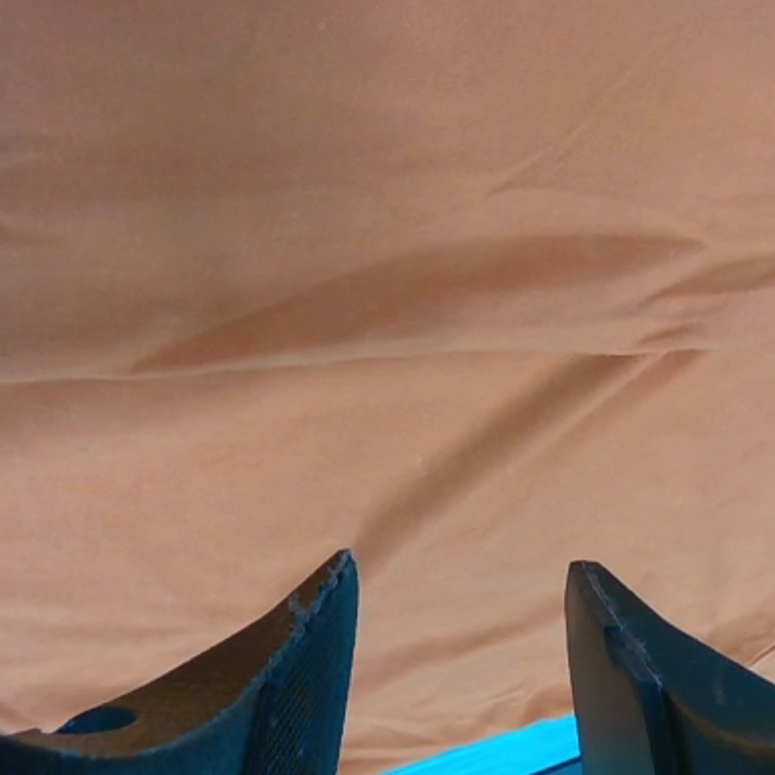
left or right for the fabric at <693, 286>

Right.

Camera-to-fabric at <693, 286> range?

221 millimeters.

